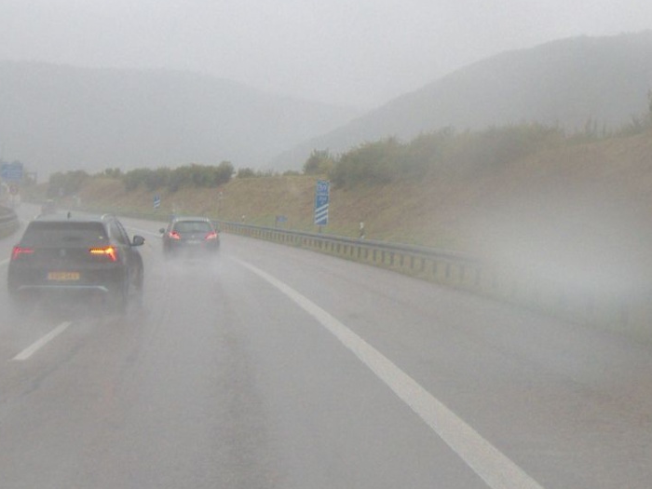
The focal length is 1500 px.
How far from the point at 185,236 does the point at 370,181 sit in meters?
31.4

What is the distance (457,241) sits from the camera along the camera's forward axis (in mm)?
57184

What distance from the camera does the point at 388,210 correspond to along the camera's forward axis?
253ft

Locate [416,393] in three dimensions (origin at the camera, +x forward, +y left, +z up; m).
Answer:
(13.15, -0.79, -1.24)

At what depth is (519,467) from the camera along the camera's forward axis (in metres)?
9.42

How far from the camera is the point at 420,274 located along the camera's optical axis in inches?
1535

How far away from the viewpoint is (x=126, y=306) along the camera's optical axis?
21681 mm

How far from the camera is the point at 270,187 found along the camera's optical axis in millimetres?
76880

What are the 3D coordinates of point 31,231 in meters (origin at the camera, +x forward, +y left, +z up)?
(21.67, 4.27, 0.18)

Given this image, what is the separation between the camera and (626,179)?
48452mm

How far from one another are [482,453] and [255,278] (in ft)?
221

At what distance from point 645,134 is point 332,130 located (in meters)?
23.6

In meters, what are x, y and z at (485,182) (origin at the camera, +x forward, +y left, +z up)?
(72.35, -7.65, 2.87)

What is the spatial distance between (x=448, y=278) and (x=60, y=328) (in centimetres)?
1664

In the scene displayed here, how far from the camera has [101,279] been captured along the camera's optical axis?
71.0 ft

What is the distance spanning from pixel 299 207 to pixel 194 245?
30594 millimetres

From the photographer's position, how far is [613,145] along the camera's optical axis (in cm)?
5890

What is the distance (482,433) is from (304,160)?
66643mm
